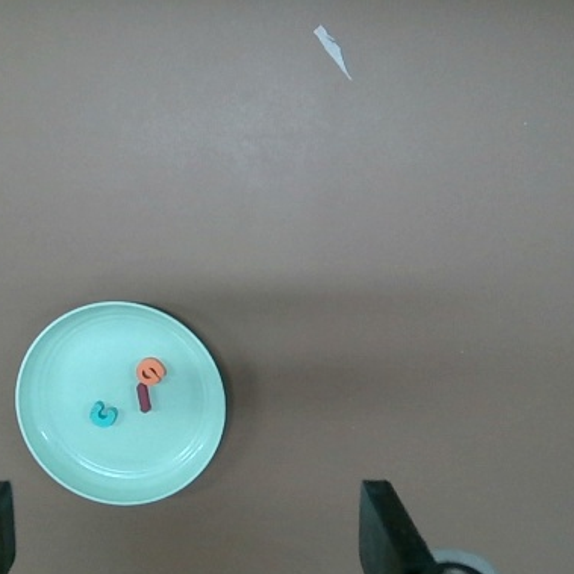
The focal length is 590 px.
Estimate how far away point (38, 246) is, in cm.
55.4
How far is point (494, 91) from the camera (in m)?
0.51
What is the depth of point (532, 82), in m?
0.51
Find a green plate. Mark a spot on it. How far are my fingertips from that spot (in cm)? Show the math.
Where the fingertips would meet: pixel (188, 493), depth ≈ 16.4 cm
Green plate: pixel (81, 362), depth ≈ 56.1 cm
Ahead = object depth - fingertip depth = 56.1 - 16.4 = 39.7 cm
Right of the fingertips ≈ -12.8 cm
Down from the fingertips ≈ 2.5 cm
Straight-line distance = √(ahead² + right² + down²) = √(39.7² + (-12.8)² + 2.5²) = 41.8 cm
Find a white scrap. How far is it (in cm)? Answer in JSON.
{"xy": [320, 31], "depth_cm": 51.6}
